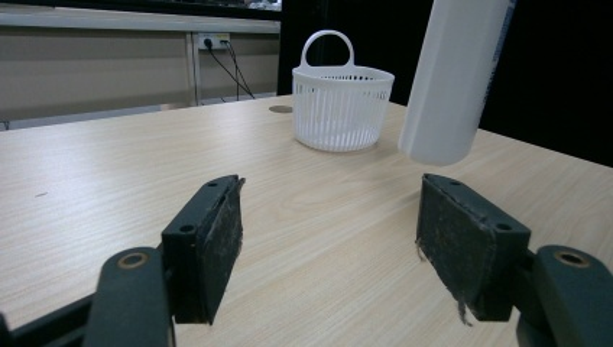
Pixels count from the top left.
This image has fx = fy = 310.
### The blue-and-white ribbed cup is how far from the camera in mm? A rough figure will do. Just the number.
Not in the image

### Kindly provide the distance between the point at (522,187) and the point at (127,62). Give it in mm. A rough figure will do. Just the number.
1447

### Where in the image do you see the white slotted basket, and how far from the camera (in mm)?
(341,109), 368 mm

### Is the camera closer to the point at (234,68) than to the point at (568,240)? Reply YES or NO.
NO

